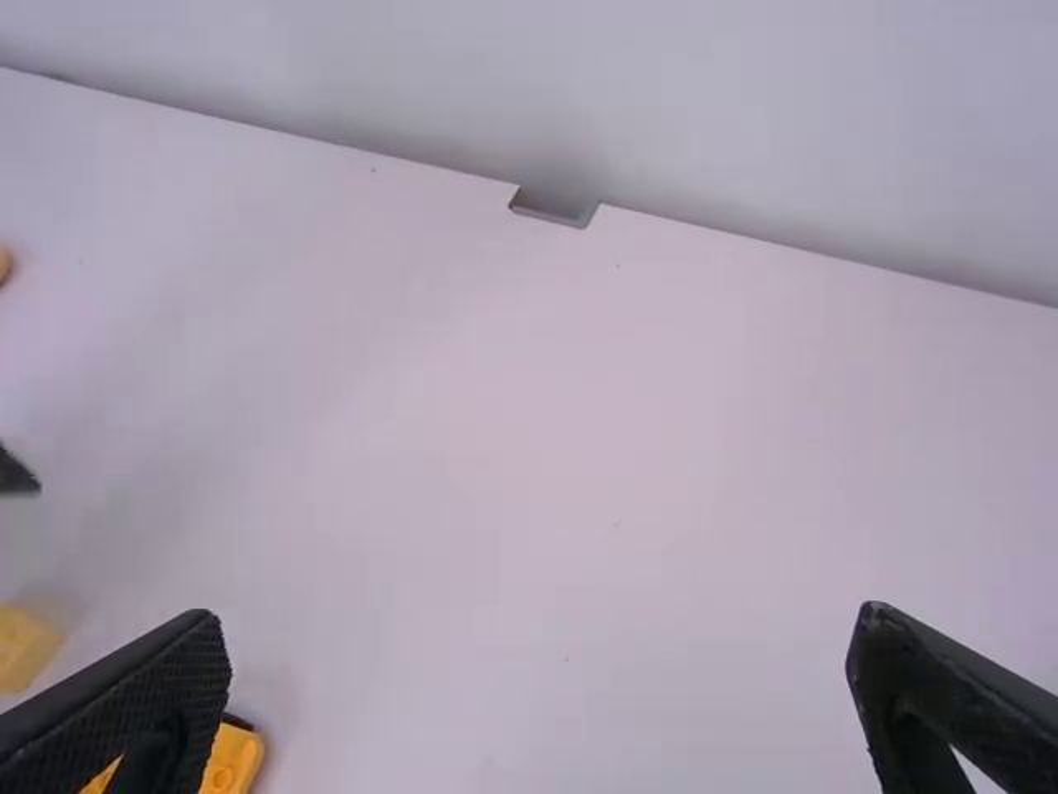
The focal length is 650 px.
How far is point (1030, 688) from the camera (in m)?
0.067
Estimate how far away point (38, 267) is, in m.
0.490
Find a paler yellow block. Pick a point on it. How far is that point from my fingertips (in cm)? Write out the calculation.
Where the fingertips would meet: pixel (535, 642), depth ≈ 9.5 cm
Paler yellow block: pixel (30, 640), depth ≈ 31.8 cm
Forward = object depth - fingertip depth = 31.8 - 9.5 = 22.3 cm
Right of the fingertips ≈ -24.9 cm
Down from the fingertips ≈ 8.2 cm
Straight-line distance = √(forward² + right² + down²) = √(22.3² + (-24.9)² + 8.2²) = 34.4 cm
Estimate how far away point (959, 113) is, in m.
0.365
